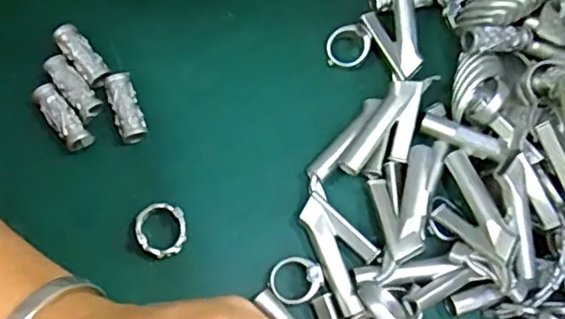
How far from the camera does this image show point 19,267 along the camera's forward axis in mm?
210

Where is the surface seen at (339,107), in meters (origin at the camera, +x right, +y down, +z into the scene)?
(0.028, -0.025, 0.299)

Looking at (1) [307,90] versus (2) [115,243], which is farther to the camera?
(1) [307,90]

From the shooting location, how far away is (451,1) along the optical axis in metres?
0.30

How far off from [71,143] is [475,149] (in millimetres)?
185

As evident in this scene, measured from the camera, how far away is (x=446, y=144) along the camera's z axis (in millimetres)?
289

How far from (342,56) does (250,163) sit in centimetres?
7.1

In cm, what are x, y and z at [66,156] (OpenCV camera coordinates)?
(-10.0, -0.1, 27.6)

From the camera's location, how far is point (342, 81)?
0.994 feet

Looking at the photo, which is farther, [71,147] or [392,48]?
[392,48]

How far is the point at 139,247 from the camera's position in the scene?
0.27 metres

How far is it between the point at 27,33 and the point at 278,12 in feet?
0.40

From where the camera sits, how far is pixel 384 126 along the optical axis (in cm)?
28.1

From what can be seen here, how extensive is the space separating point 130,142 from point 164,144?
1.5cm

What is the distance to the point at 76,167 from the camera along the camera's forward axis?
0.28 meters

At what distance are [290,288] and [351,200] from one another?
0.05 m

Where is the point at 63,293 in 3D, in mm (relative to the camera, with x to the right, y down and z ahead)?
(-74, 45, 201)

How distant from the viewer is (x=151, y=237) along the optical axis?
0.27m

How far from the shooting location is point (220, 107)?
0.29 metres

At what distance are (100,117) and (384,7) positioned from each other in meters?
0.15
